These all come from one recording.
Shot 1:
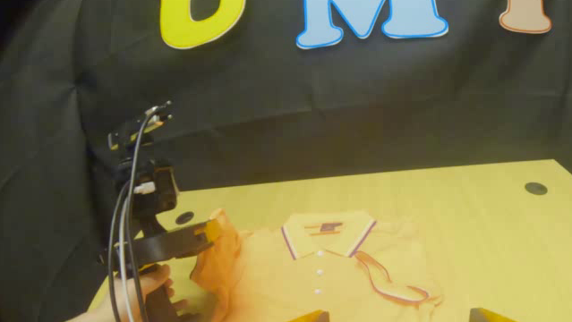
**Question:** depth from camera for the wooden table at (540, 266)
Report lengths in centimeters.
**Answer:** 26.2 cm.

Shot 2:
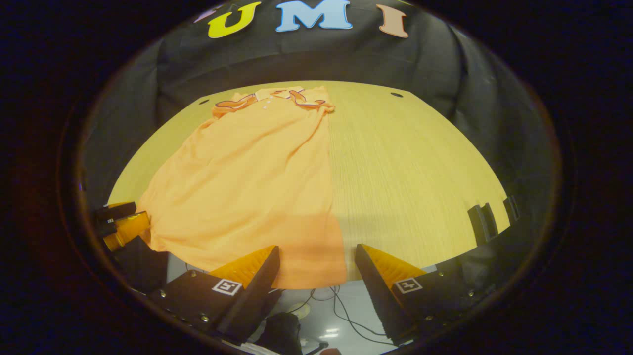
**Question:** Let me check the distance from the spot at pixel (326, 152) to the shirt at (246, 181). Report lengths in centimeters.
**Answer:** 12.6 cm.

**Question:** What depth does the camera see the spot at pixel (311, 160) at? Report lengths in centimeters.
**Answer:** 22.4 cm.

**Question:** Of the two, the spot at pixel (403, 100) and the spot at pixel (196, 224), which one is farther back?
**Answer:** The spot at pixel (403, 100).

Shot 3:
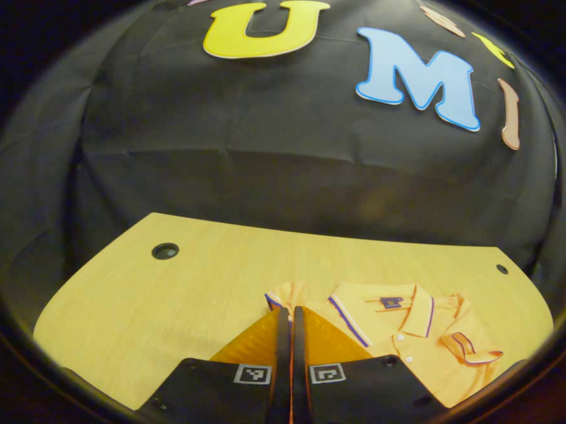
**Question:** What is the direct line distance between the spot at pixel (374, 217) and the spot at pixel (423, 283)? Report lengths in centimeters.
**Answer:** 23.2 cm.

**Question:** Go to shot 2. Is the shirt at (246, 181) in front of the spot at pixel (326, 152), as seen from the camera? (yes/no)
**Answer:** Yes.

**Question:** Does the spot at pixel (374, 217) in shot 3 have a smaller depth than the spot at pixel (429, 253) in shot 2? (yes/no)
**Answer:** No.

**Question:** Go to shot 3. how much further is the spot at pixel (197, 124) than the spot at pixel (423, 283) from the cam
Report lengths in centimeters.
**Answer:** 14.4 cm.

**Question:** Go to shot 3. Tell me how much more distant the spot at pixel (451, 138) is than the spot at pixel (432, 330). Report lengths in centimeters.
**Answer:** 17.0 cm.

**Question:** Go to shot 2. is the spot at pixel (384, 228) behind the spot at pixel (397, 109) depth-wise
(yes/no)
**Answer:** No.

